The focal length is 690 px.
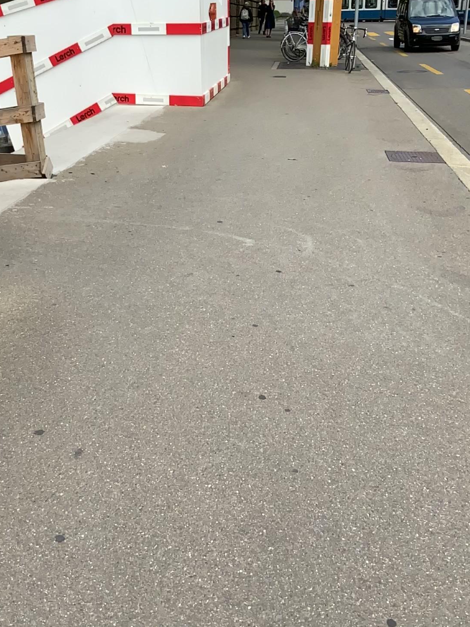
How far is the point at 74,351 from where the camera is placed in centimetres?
292

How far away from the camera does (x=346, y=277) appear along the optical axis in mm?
3777

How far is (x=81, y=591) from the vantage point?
5.71 ft

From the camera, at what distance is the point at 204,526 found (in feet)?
6.47

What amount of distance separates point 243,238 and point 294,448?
7.34 feet

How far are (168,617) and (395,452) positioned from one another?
990 millimetres

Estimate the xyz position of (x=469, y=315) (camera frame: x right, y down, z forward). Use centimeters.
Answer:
(114, 1, 336)

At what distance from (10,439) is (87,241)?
2.13 meters

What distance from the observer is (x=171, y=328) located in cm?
314

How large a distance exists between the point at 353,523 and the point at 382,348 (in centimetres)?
115

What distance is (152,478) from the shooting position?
7.11 feet

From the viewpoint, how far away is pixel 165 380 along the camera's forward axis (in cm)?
271

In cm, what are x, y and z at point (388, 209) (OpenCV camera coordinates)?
(111, -76, 498)

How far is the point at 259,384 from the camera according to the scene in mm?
2705

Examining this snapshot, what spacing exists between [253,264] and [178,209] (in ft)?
3.90

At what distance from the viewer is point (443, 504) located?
6.86 feet

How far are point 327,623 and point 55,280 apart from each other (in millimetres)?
2484

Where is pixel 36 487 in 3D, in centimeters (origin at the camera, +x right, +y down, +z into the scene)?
(-61, 53, 210)
